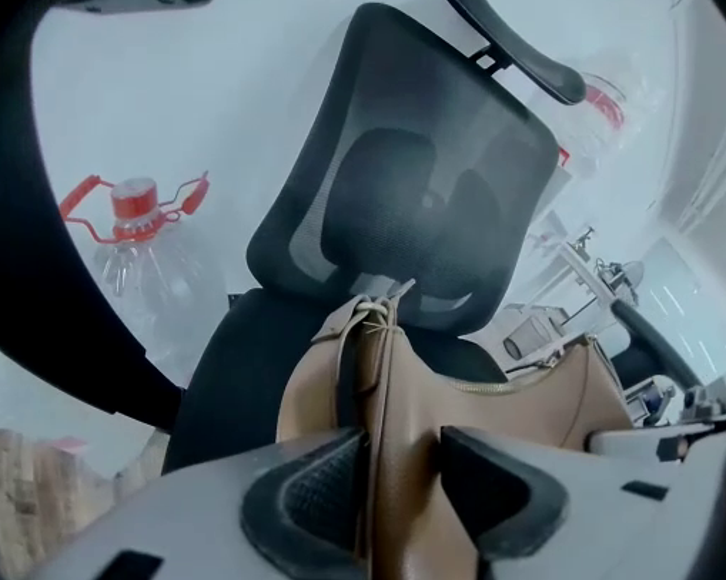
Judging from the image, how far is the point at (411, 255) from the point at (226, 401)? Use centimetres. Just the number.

32.7

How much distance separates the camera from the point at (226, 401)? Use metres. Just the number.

0.165

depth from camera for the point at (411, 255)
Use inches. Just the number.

14.3

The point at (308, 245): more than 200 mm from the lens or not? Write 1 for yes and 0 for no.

1

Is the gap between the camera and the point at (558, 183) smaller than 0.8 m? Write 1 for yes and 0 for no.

1

